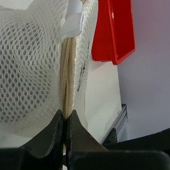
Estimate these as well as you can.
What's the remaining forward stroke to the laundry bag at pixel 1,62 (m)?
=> 0.033 m
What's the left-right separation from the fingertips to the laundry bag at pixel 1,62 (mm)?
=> left by 60 mm
